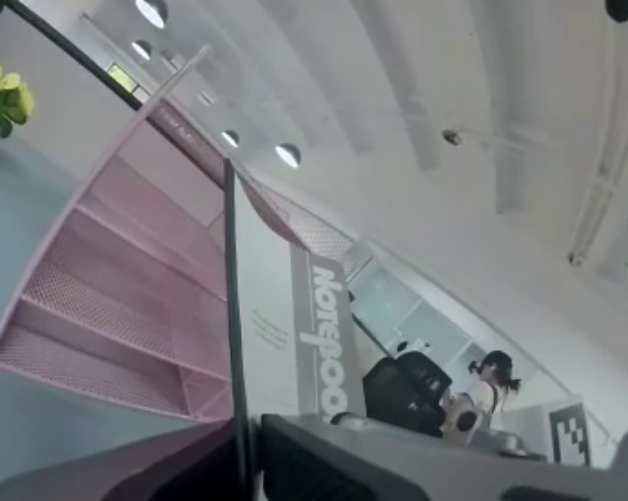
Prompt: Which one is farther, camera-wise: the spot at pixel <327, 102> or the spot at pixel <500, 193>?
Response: the spot at pixel <327, 102>

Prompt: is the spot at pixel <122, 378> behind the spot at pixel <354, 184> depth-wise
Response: no

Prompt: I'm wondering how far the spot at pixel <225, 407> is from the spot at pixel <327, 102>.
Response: 475 cm

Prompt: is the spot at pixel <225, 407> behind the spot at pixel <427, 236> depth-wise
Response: no

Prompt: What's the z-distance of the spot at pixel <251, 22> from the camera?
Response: 345 cm

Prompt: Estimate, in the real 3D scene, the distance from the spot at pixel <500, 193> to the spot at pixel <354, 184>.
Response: 218 cm

